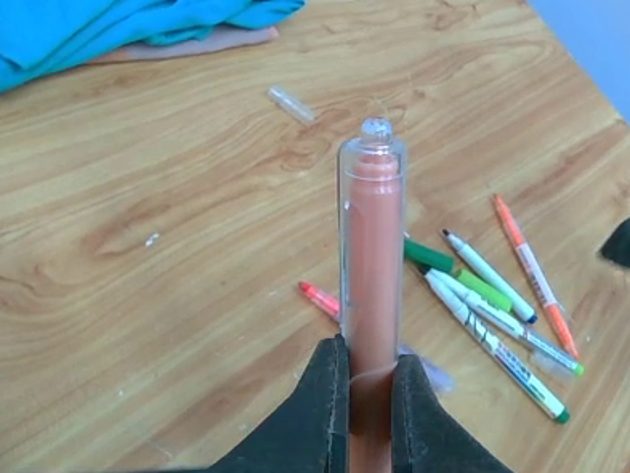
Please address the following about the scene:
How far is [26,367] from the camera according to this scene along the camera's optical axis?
264mm

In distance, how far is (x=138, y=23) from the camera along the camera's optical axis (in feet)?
1.156

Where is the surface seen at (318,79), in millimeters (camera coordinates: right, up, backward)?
(3, 107, -441)

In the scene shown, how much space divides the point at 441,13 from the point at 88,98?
0.345 meters

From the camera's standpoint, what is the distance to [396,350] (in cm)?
13.0

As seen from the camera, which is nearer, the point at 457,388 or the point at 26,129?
the point at 26,129

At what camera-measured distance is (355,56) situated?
47.4 cm

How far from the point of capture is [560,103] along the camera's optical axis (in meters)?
0.591

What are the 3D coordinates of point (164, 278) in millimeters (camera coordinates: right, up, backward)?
(-73, -21, -313)

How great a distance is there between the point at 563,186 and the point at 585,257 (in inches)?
2.71

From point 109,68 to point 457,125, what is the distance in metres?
0.259

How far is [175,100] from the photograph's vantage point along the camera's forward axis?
1.227 feet

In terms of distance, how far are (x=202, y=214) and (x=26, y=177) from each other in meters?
0.084

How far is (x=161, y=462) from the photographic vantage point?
0.267 m

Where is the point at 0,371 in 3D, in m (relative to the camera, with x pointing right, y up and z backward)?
(-0.125, -0.054, -0.259)

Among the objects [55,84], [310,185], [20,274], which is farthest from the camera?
[310,185]

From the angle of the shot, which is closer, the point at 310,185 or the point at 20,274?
the point at 20,274

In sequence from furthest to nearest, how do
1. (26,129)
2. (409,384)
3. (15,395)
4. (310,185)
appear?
(310,185)
(26,129)
(15,395)
(409,384)

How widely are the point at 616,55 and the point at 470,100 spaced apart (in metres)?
0.261

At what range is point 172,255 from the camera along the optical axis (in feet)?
1.053

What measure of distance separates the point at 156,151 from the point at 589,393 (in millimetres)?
316

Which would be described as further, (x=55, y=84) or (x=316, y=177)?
(x=316, y=177)

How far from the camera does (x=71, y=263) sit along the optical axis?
0.296 m
